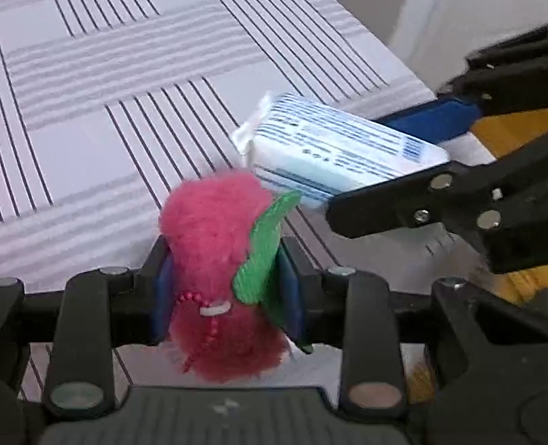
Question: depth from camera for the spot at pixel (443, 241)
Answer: It's about 305 millimeters away.

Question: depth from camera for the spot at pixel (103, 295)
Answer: It's about 96 millimeters away.

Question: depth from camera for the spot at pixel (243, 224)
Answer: It's about 143 millimeters away.

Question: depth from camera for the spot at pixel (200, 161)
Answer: It's about 299 millimeters away.

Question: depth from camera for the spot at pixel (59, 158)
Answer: It's about 279 millimeters away.

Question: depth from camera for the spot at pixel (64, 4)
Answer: It's about 350 millimeters away.

